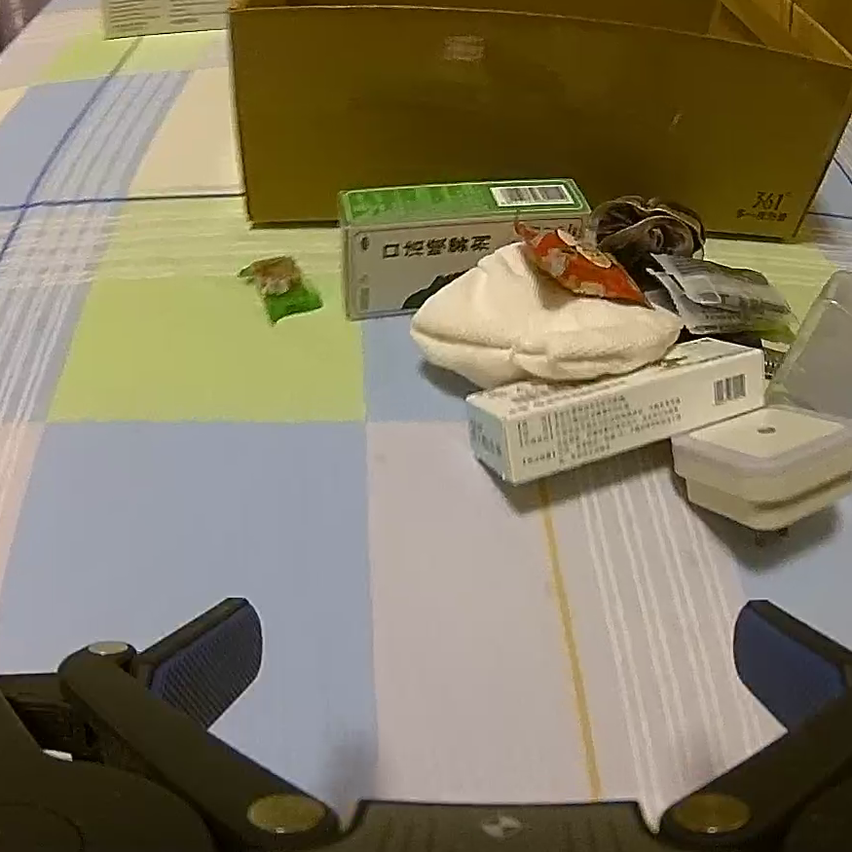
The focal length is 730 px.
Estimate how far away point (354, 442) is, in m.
0.298
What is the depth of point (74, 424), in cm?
28.2
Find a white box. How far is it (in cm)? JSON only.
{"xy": [527, 428], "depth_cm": 26.5}
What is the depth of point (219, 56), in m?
0.496
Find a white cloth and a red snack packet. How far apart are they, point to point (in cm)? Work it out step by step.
White cloth: pixel (500, 322), depth ~ 29.2 cm
Red snack packet: pixel (554, 252), depth ~ 28.9 cm
Gap in the image plane ~ 3.6 cm
Depth gap = 29.2 - 28.9 = 0.3 cm
Total distance = sqrt(gap in the image plane**2 + depth gap**2) = sqrt(3.6**2 + 0.3**2) = 3.6 cm
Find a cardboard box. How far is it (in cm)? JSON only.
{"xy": [402, 46], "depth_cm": 30.2}
